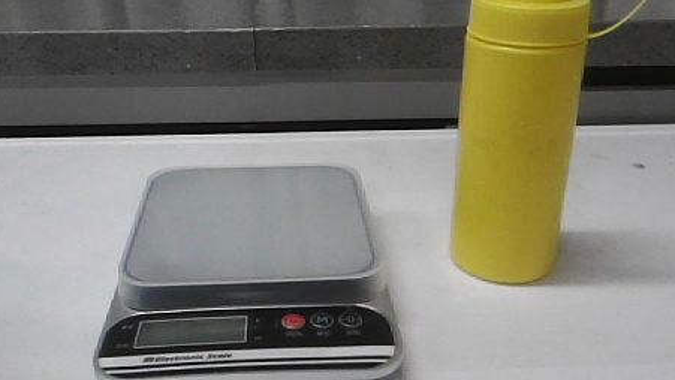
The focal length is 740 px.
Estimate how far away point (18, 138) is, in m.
0.655
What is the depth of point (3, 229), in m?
0.501
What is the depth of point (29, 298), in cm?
42.6
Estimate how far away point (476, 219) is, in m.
0.428
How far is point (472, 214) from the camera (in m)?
0.430
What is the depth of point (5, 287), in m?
0.437
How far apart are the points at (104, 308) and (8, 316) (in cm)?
5.3
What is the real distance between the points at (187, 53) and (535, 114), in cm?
33.5
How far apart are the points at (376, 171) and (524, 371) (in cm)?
25.2
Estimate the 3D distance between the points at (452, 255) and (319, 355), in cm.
14.5
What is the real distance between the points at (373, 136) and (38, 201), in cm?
28.3
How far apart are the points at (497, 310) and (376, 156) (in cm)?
22.8
